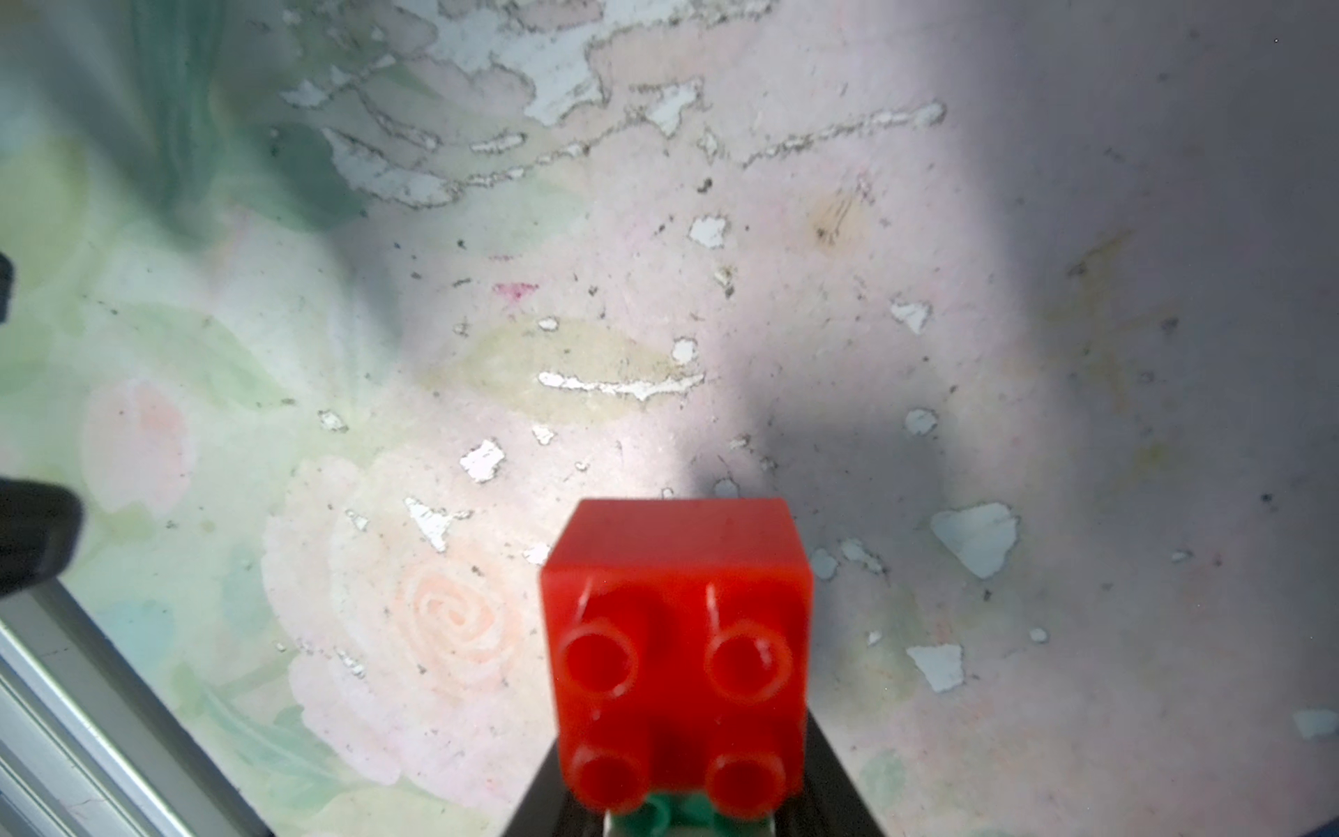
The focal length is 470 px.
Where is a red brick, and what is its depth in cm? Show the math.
Pixel: (677, 637)
Opposite edges: (550, 667), (807, 667)
Apparent size = 807 − 550 = 257 px
Actual size ≈ 3.3 cm
Depth = focal length × actual size ÷ apparent size = 470 × 3.3 ÷ 257 = 6.0 cm
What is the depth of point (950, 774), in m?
0.13
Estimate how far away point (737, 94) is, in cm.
9.9
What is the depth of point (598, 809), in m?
0.06
